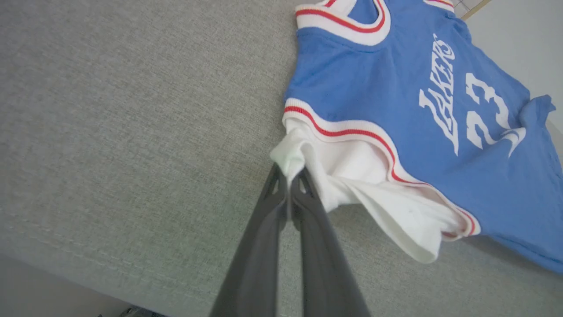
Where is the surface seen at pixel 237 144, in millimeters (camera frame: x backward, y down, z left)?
(-146, -4, 29)

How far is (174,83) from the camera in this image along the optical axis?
5.47 inches

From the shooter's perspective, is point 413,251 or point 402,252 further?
point 402,252

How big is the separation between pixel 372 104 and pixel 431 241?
10.2 centimetres

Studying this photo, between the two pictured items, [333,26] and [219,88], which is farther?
[333,26]

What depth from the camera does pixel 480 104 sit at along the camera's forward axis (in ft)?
0.839

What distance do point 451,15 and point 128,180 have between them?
45.0 centimetres

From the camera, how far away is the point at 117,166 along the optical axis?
122 mm

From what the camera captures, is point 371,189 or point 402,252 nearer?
point 371,189

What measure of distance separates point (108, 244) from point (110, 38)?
0.124 meters

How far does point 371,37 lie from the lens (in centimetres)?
19.8

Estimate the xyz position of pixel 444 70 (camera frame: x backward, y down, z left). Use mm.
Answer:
(-246, -94, -194)

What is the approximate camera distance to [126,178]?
0.400ft

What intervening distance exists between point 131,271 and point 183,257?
0.026m

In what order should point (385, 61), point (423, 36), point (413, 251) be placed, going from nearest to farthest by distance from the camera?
point (413, 251) → point (385, 61) → point (423, 36)

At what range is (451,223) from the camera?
132 millimetres

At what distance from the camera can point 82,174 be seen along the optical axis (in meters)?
0.114

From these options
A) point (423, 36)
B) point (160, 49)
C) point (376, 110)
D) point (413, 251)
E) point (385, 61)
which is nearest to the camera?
point (413, 251)

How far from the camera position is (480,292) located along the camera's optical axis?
0.185 meters

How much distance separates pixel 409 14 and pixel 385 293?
1.020 feet

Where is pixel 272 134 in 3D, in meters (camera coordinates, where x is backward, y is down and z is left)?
(-0.154, -0.011, 0.006)

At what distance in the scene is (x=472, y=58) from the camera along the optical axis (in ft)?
0.972

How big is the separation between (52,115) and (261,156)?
12.4 cm
